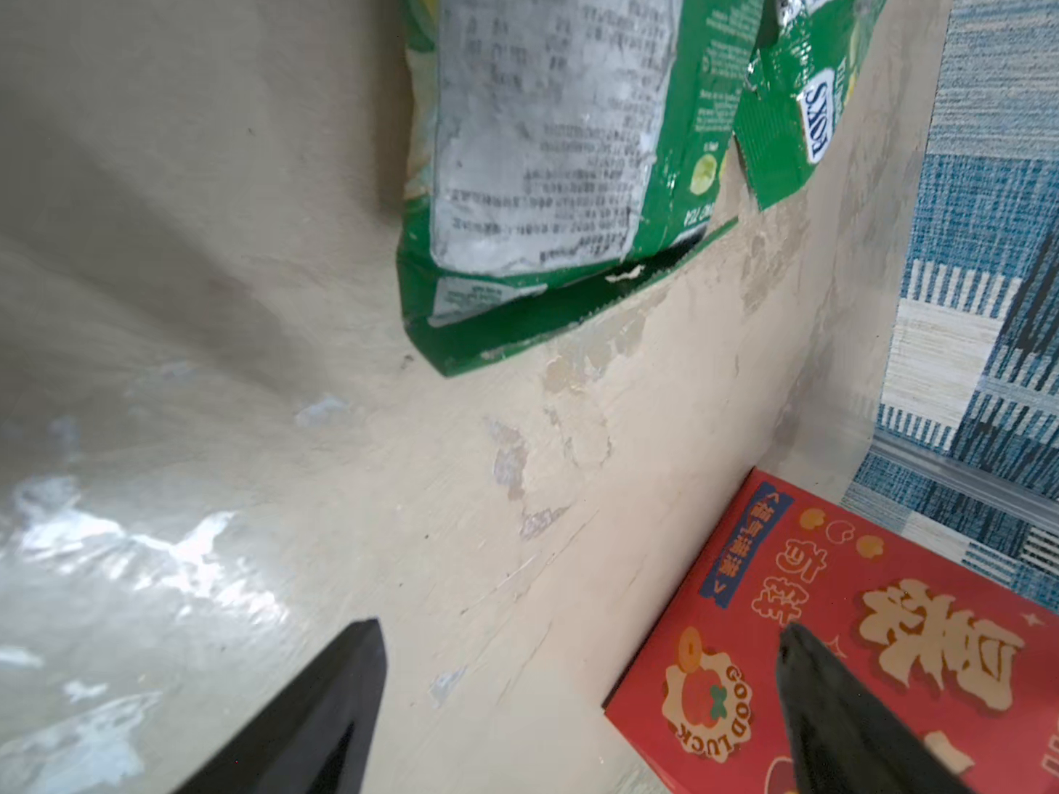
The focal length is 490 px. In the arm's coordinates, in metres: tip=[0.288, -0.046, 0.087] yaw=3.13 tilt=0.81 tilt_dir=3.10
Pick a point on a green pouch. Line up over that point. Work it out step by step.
Green pouch: at (577, 57)
Spot straight below the gripper: (381, 473)
Offset right in the image ≈ 0.039 m
Offset up in the image ≈ 0.095 m
Image right, in the arm's axes = (cos(yaw), sin(yaw)) = (cos(3.13), sin(3.13)) = (-1.000, 0.012)
Image up, in the arm's axes = (-sin(yaw), cos(yaw)) = (-0.012, -1.000)
Move = offset right · image right + offset up · image up = 0.039 · (-1.000, 0.012) + 0.095 · (-0.012, -1.000) = (-0.040, -0.095) m
Goal = tip + move = (0.288, -0.046) + (-0.040, -0.095) = (0.248, -0.141) m
Distance to move = √((-0.040)² + (-0.095)²) = 0.103 m
Lined up already (within 0.02 m)? 0.103 ≥ 0.02, so no
